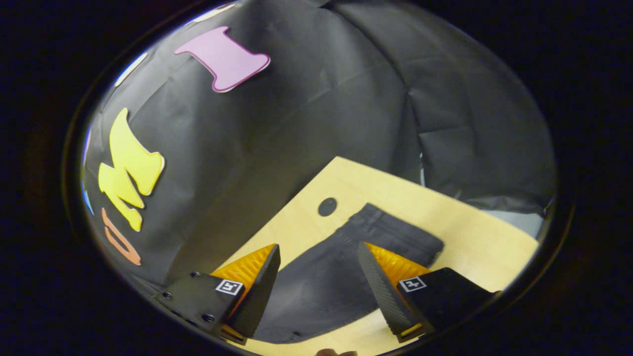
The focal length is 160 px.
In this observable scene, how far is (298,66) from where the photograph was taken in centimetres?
30.3

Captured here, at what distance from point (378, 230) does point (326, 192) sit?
0.195 m

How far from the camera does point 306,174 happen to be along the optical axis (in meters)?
0.462

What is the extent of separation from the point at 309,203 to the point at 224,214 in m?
0.235

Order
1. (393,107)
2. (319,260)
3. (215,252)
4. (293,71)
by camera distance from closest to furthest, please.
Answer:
(319,260), (293,71), (215,252), (393,107)

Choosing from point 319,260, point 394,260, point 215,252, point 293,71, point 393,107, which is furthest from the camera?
point 393,107

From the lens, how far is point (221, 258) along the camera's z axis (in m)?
0.410

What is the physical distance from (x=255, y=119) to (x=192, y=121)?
15.3 centimetres

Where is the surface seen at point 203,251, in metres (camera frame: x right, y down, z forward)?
(-0.364, 0.255, 0.361)

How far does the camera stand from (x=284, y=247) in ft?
1.102

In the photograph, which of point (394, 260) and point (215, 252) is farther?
point (215, 252)

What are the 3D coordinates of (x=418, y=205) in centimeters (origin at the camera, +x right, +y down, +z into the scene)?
(16.3, 4.4, 21.6)

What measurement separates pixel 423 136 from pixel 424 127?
0.165 feet

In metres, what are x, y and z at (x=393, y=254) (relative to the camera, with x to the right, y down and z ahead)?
(0.064, 0.069, 0.108)

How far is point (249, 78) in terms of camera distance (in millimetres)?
264

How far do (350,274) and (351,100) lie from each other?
1.589 ft

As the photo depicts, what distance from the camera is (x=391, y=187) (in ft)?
0.919

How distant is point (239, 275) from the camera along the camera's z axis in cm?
7.8

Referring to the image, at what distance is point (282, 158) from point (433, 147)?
65.3cm

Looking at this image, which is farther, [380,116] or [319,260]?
[380,116]

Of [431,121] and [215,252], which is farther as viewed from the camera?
[431,121]

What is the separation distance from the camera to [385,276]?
78mm

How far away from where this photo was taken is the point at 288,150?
0.403m
